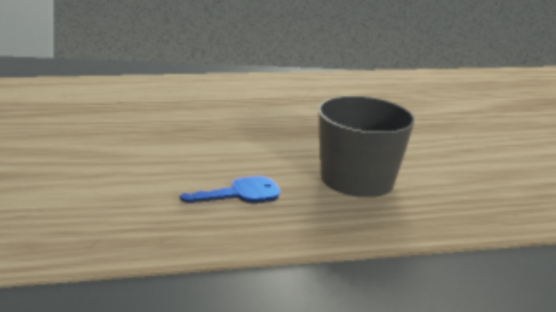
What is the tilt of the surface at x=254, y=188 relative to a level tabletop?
1°

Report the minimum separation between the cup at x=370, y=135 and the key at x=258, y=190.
3 centimeters

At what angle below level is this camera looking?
25°

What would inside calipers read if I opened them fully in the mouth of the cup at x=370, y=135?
5 centimeters

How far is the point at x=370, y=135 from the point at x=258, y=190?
7 centimeters

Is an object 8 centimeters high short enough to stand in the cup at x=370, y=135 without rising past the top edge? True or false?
False

